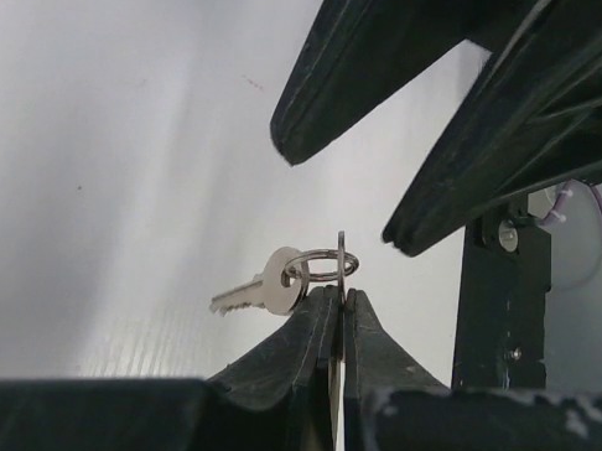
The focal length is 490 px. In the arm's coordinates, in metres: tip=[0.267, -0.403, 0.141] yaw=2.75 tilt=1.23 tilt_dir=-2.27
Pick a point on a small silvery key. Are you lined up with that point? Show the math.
Small silvery key: at (276, 288)
Spot straight below the gripper: (187, 316)
Gap right in the picture ≈ -0.020 m, after correcting for the viewing angle (in raw pixels, the point is right of the landing spot)
Gap up in the picture ≈ 0.001 m
Picture right, in the arm's axes = (cos(yaw), sin(yaw)) = (cos(2.75), sin(2.75)) = (-0.924, 0.382)
Picture up, in the arm's axes = (-sin(yaw), cos(yaw)) = (-0.382, -0.924)
Move = gap right · picture right + gap up · picture up = -0.020 · (-0.924, 0.382) + 0.001 · (-0.382, -0.924) = (0.018, -0.009) m
New position = tip + move = (0.267, -0.403) + (0.018, -0.009) = (0.285, -0.412) m
Distance to move = √(0.018² + (-0.009)²) = 0.02012 m
Lined up (within 0.02 m)? 0.02012 ≥ 0.02, so no
